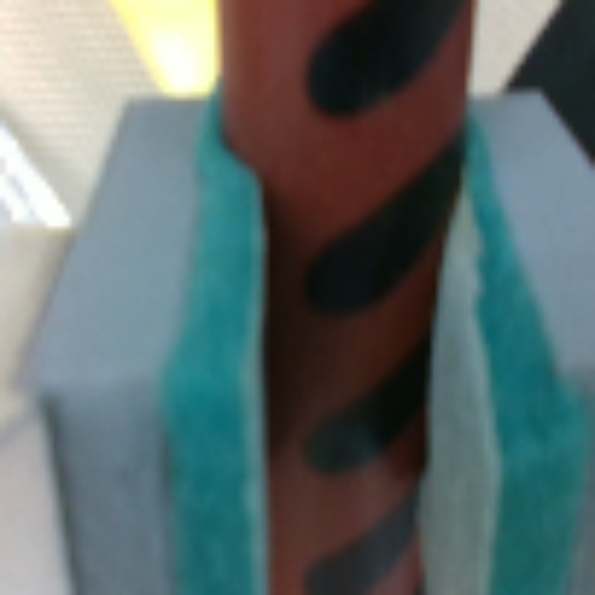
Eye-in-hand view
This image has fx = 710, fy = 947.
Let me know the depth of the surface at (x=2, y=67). Roughly 198 millimeters from the viewpoint.
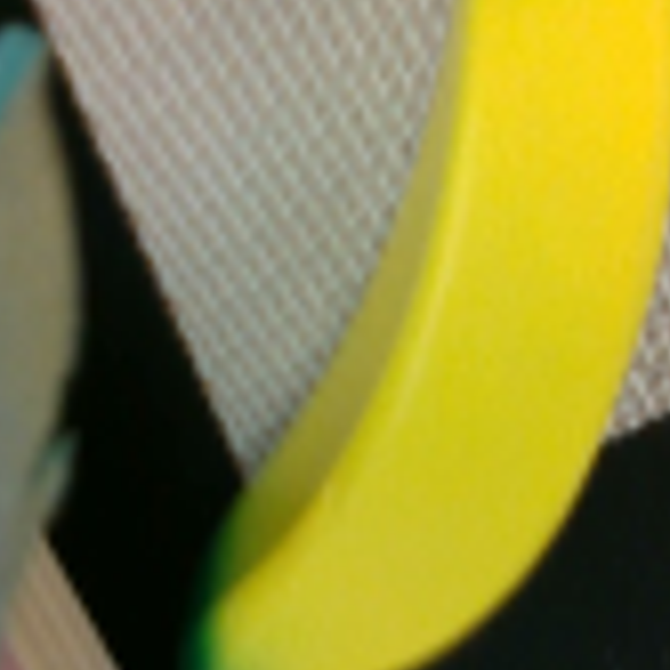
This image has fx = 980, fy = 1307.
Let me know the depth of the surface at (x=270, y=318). Roughly 117 millimeters from the viewpoint.
